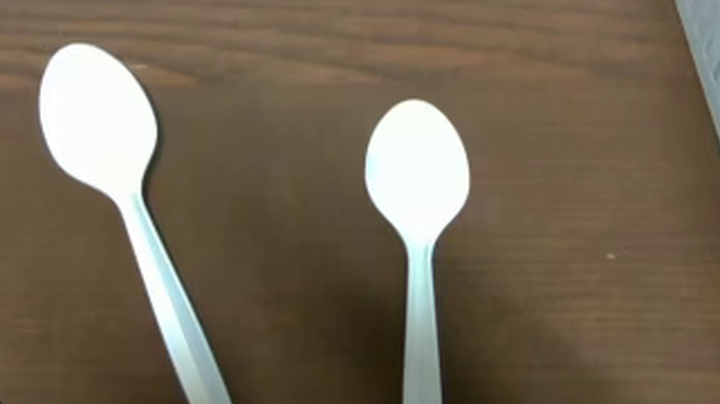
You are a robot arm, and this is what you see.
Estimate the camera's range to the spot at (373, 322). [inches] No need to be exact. 9 in.
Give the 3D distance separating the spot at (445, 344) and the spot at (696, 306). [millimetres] 85 mm.
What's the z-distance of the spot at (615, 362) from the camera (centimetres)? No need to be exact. 23 cm.
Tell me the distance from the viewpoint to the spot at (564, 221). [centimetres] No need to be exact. 25 cm.
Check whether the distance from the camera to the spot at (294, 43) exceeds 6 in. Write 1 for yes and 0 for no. 1
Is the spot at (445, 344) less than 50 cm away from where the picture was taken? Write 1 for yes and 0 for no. 1
